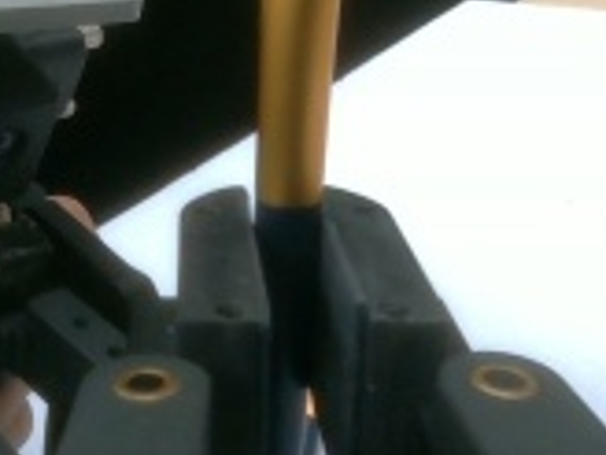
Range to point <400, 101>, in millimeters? Around 495 mm
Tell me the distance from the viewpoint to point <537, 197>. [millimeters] Around 373 mm
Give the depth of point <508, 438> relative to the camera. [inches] Around 2.5 in
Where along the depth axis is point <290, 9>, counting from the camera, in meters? Around 0.081 m
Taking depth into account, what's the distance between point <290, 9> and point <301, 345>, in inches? Around 1.5 in
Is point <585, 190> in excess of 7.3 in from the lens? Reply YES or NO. YES
